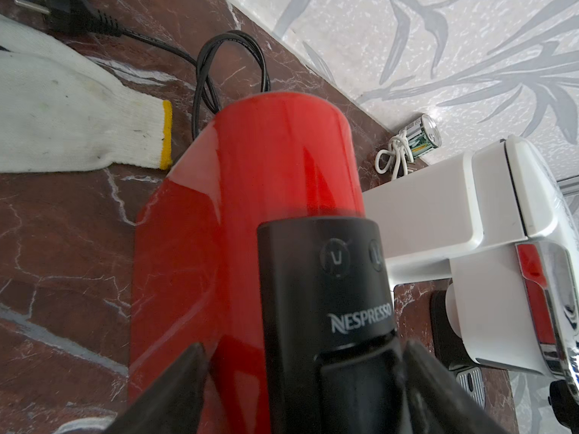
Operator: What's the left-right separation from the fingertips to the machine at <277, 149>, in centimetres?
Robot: 1 to the left
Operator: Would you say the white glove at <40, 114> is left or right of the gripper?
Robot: left
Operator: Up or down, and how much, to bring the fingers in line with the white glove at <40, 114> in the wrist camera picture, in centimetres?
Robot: 6 up
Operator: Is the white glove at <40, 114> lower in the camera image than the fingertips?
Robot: no
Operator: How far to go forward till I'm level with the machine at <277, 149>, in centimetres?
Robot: 3
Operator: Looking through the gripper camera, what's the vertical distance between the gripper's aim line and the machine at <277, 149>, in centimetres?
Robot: 6 up
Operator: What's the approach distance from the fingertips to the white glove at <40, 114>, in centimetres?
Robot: 15
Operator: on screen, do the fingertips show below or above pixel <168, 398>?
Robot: above
